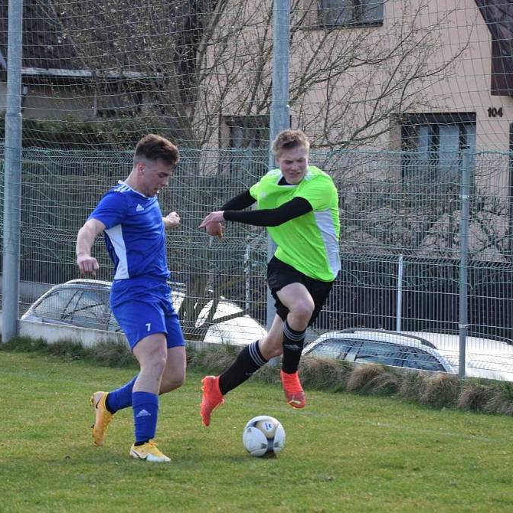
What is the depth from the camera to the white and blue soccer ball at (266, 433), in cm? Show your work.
Edge pixels: (242, 436), (286, 436)
Actual size across the line of sight ≈ 28.4 cm
Size in the image = 286 - 242 = 44 px
Focal length ≈ 2000 px
Depth = focal length · actual size / size in the image = 2000 · 28.4 / 44 = 1290.9 cm
